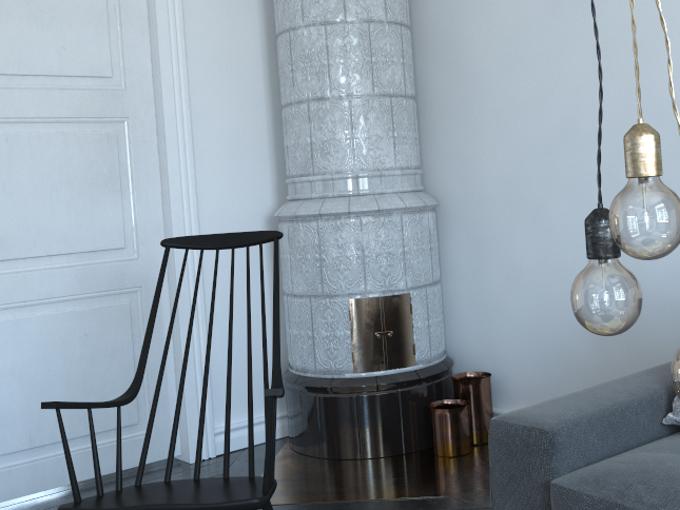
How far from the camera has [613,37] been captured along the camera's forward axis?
337cm

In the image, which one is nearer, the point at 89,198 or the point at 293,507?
the point at 293,507

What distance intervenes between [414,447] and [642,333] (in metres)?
1.09

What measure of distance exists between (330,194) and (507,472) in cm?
176

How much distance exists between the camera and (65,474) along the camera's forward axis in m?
3.85

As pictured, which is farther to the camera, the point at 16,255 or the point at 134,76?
the point at 134,76

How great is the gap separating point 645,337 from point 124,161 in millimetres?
2235

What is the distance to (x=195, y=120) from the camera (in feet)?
13.5

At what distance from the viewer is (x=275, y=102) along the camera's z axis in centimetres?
435

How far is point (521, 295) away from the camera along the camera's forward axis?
3.88 meters

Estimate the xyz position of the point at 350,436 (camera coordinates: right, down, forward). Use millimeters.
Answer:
(47, 748, 3896)

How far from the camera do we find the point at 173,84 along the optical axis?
401 centimetres

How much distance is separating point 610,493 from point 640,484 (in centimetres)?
7

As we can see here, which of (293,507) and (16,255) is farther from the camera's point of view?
(16,255)

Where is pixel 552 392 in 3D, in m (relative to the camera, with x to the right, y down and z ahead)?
(0.88, 0.56, 3.80)

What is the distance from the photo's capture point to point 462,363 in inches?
166

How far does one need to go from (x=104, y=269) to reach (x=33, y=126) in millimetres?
640

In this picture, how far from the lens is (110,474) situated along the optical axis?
404 centimetres

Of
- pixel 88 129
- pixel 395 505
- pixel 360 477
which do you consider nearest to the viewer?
pixel 395 505

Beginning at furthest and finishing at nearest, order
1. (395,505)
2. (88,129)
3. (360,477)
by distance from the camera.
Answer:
(88,129) → (360,477) → (395,505)

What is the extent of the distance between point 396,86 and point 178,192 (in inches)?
40.9

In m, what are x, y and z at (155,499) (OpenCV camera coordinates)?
(-0.45, 0.59, 2.35)

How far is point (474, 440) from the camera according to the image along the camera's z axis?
3.94 metres
